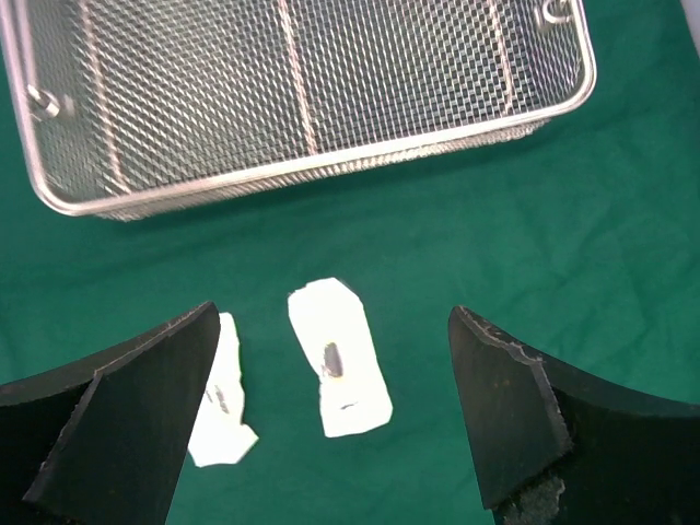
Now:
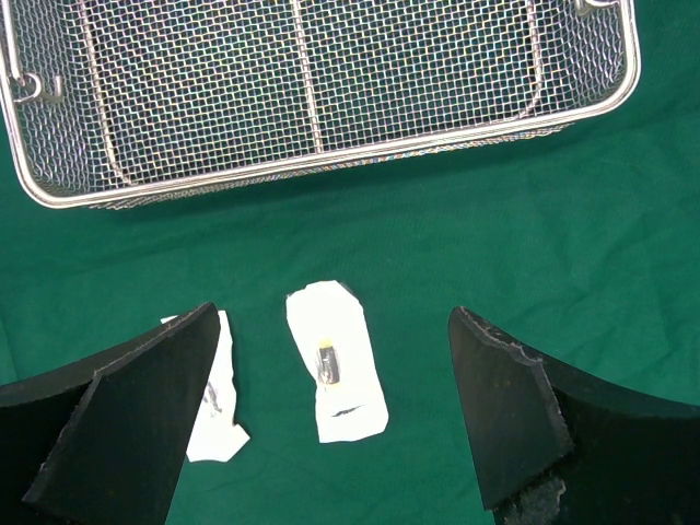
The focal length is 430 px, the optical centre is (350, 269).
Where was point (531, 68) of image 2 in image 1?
[501, 80]
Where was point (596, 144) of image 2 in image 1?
[564, 144]
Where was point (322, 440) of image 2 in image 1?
[327, 434]
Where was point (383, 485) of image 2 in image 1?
[389, 476]
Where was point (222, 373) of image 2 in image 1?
[229, 374]
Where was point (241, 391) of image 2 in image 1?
[248, 391]
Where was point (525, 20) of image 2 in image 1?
[494, 39]
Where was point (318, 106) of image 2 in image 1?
[311, 117]
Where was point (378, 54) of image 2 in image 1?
[365, 69]
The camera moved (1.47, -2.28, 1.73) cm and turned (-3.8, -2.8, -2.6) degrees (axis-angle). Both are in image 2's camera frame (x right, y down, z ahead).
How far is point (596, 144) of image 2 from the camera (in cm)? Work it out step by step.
Same point in image 1: (564, 144)
Lens distortion: small
Without the rotation = (564, 144) rotated by (3.8, 2.8, 2.6) degrees = (602, 119)
Parallax in y = 119 - 144 = -25 px
Pixels from centre = 119 - 269 = -150 px
Depth = (focal length · move down - pixels from centre · move ahead) / parallax = (430 · (-2.28) - (-150) · 1.73) / (-25) = (-980.4 - (-259.5)) / (-25) = -720.9 / (-25) = 28.8 cm
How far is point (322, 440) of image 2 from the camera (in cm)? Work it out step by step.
Same point in image 1: (327, 434)
Lens distortion: small
Without the rotation = (327, 434) rotated by (3.8, 2.8, 2.6) degrees = (342, 401)
Parallax in y = 401 - 440 = -39 px
Pixels from centre = 401 - 269 = 132 px
Depth = (focal length · move down - pixels from centre · move ahead) / parallax = (430 · (-2.28) - 132 · 1.73) / (-39) = (-980.4 - 228.36) / (-39) = -1208.76 / (-39) = 31.0 cm
